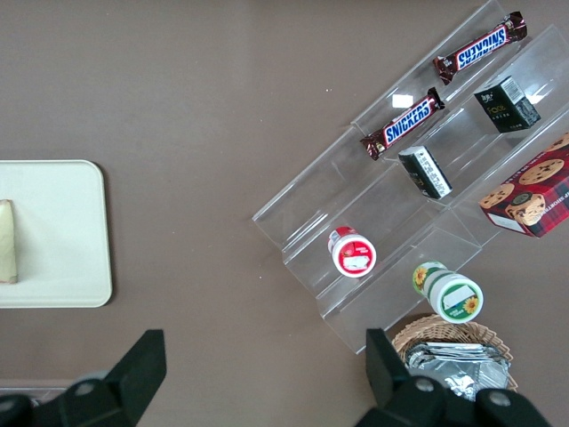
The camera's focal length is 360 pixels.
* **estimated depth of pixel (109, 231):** 0.624 m
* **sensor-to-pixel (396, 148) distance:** 0.579 m
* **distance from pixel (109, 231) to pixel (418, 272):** 0.513 m
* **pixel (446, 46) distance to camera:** 0.568 m
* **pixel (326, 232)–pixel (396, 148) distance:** 0.181 m
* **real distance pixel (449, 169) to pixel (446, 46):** 0.195 m
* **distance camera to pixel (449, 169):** 0.592 m
